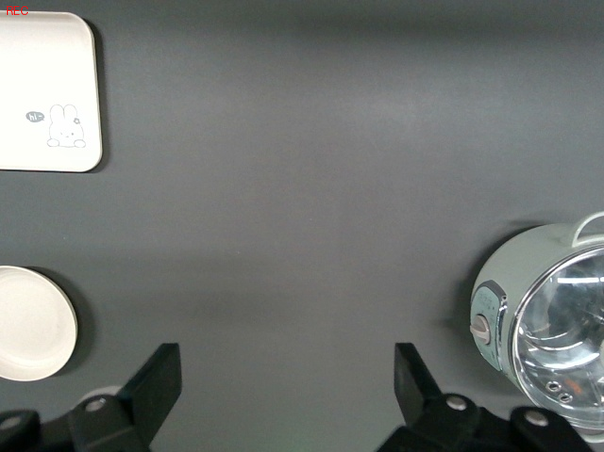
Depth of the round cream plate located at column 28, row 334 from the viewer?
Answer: 24.0 in
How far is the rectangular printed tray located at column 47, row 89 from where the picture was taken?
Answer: 21.0 in
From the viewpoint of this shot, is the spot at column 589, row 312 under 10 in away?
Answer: no
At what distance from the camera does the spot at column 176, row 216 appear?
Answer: 22.4 in
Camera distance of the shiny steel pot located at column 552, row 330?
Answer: 21.2 in
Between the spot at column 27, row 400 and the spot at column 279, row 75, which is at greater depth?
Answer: the spot at column 27, row 400
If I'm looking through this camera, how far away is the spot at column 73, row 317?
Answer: 23.1 in
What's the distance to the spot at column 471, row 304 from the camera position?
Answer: 20.8 in
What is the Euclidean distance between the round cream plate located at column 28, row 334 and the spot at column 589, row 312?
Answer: 34.8 in
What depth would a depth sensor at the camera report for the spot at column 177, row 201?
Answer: 22.2 in
